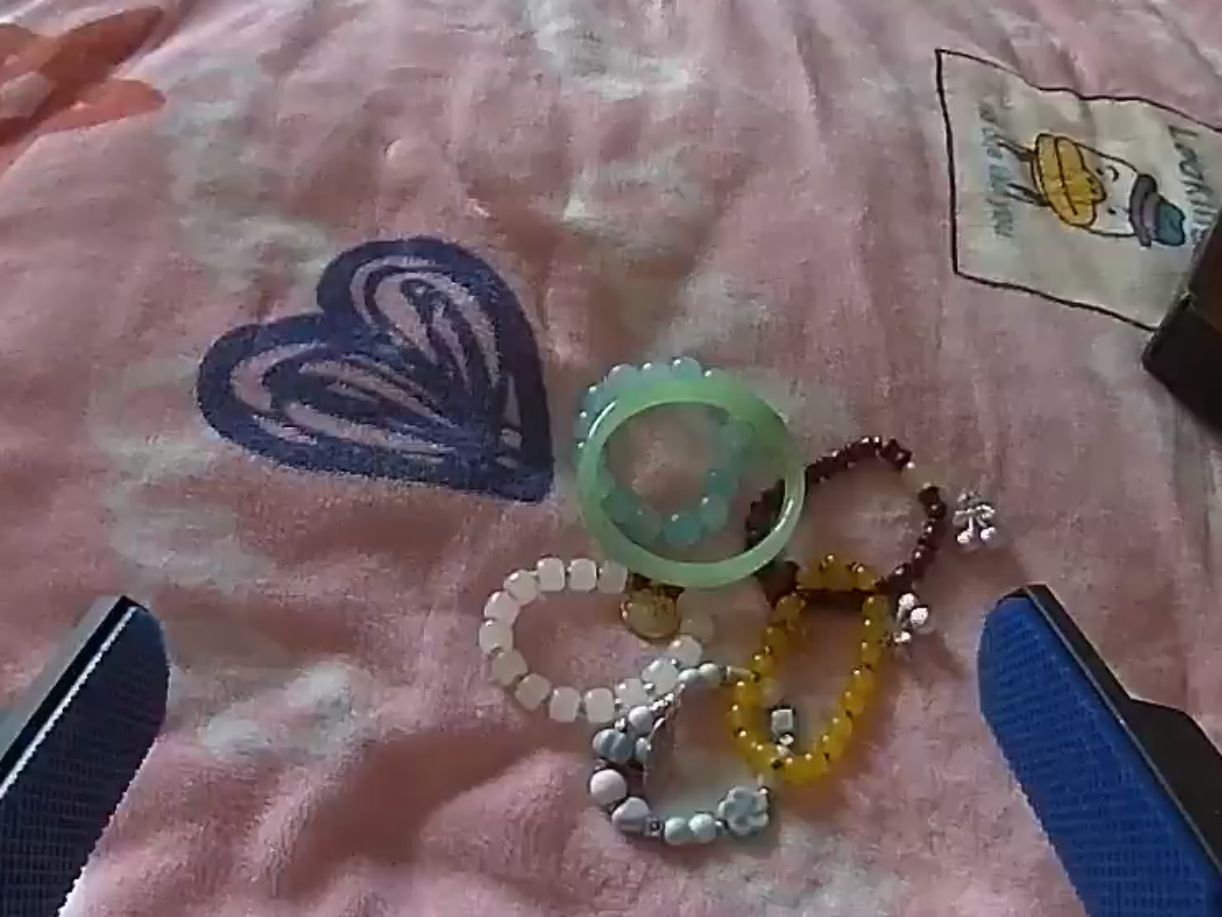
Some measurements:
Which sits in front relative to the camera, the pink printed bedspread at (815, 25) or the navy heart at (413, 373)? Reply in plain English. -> Pretty sure it's the navy heart.
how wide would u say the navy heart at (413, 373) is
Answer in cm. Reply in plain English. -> I'd estimate 11.8 cm.
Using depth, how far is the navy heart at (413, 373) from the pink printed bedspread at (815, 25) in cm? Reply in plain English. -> Estimated: 29.5 cm.
